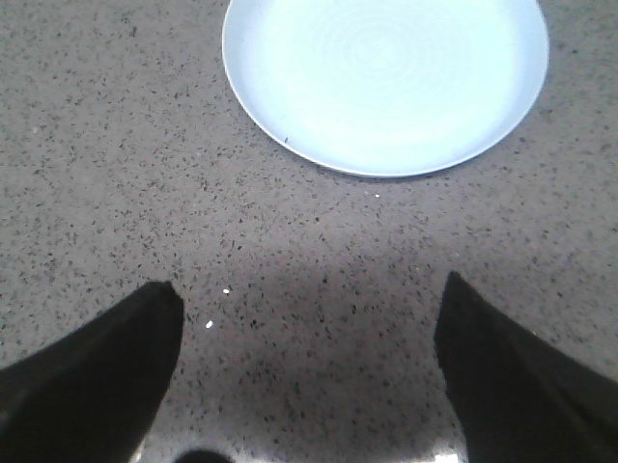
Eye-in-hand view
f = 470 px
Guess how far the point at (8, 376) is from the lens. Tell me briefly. The camera is separated from the point at (8, 376) by 7cm.
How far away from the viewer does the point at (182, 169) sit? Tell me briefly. The camera is separated from the point at (182, 169) by 27cm.
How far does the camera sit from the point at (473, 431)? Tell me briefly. The point at (473, 431) appears at a camera distance of 9cm.
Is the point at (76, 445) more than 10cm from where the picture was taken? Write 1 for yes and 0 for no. 0
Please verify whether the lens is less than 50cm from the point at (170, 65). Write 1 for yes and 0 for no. 1
